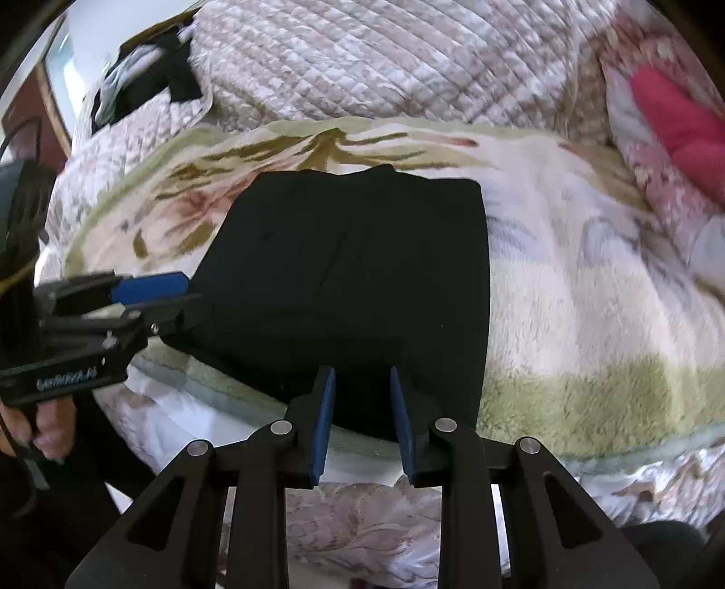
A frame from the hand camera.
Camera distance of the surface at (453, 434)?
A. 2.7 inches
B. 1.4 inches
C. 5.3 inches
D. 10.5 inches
A
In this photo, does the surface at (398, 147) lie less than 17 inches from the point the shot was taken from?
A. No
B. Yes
B
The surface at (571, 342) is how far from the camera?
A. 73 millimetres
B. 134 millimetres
B
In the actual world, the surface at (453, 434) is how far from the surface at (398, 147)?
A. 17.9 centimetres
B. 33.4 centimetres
B
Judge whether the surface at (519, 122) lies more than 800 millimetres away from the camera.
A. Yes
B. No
B
